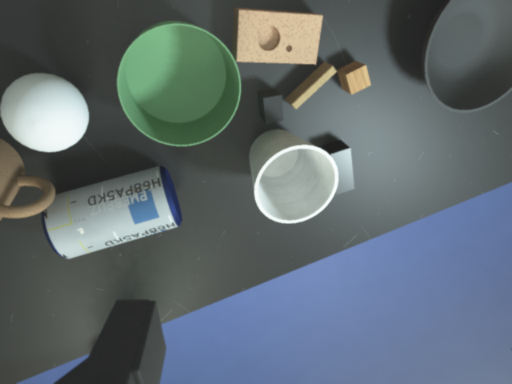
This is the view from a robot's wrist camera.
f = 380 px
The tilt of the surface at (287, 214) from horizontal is 80°.
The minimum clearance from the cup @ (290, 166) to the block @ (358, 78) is 0.069 metres.
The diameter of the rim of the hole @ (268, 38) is 0.022 metres.
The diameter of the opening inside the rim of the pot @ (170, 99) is 0.102 metres.
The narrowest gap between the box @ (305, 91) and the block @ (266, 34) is 0.014 metres.
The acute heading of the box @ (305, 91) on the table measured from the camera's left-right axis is 41°.
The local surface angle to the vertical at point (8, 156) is 0°.
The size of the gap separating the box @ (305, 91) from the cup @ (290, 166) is 0.026 metres.
